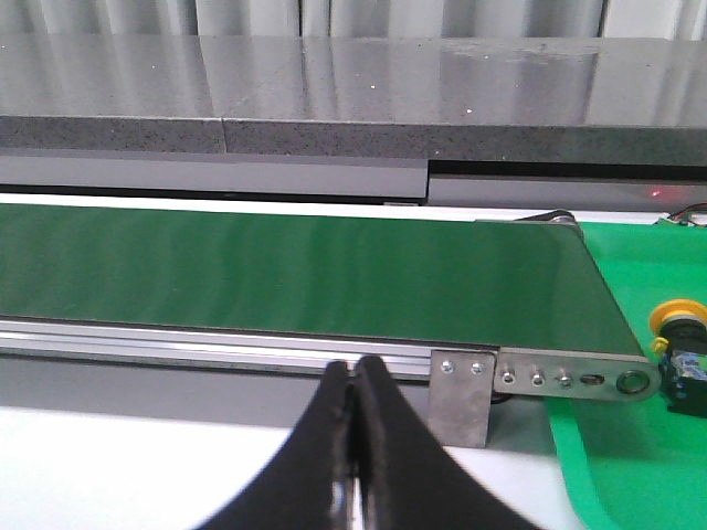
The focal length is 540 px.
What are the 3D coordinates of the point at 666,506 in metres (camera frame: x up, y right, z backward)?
(-0.129, 0.161, -0.278)

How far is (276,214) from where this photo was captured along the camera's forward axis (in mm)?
427

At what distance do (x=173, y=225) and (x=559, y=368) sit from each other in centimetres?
28.6

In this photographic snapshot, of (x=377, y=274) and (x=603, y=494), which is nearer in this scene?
(x=603, y=494)

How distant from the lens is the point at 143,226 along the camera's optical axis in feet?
1.350

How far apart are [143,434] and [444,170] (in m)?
0.413

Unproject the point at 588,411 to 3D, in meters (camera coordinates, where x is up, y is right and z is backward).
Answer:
(-0.097, 0.145, -0.335)

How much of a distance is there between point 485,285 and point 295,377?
0.450ft

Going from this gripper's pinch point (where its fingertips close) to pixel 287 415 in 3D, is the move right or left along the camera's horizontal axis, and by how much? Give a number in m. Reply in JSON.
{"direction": "left", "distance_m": 0.042}

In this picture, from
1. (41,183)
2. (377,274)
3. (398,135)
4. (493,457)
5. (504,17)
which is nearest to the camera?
(493,457)

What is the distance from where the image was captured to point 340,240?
390 millimetres

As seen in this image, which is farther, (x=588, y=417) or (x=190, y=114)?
(x=190, y=114)

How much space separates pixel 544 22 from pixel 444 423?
3.272 ft

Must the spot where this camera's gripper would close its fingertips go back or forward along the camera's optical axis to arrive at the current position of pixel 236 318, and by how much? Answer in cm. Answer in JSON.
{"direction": "forward", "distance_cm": 19.3}

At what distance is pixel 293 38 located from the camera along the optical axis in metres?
1.070

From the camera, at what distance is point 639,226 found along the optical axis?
0.484 m

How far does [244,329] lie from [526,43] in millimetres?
901

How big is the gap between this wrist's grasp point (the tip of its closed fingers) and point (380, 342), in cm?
17.7

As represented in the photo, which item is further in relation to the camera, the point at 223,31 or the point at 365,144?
the point at 223,31

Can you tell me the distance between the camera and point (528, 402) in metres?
0.347

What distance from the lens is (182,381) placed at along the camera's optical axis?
0.367 metres

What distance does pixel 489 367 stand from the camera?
287 millimetres

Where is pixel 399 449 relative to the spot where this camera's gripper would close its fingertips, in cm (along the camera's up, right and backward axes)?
(0.4, 0.4, 3.9)

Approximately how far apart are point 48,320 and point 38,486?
8.9 centimetres

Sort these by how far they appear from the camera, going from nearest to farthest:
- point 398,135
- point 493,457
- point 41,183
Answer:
point 493,457 < point 398,135 < point 41,183

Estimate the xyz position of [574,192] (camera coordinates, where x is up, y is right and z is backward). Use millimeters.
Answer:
(64, 241, -587)

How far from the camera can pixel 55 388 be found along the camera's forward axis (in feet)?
1.193
